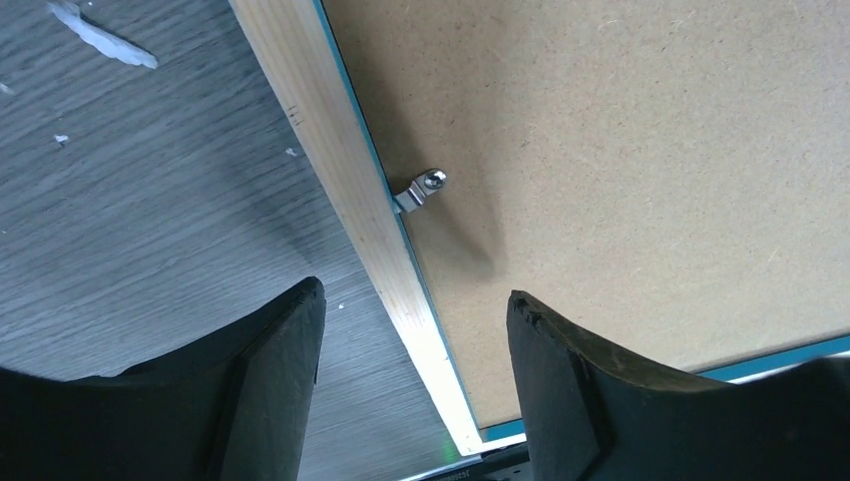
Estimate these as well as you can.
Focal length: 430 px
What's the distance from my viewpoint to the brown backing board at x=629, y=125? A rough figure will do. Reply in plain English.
Somewhere near 125mm.
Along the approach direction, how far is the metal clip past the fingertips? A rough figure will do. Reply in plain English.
About 13mm along the axis.
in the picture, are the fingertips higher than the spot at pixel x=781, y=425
Yes.
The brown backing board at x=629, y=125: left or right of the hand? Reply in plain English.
For the brown backing board at x=629, y=125, it's right.
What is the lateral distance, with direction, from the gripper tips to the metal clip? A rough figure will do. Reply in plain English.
Just about 5mm right.
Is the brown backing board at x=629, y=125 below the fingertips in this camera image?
No.
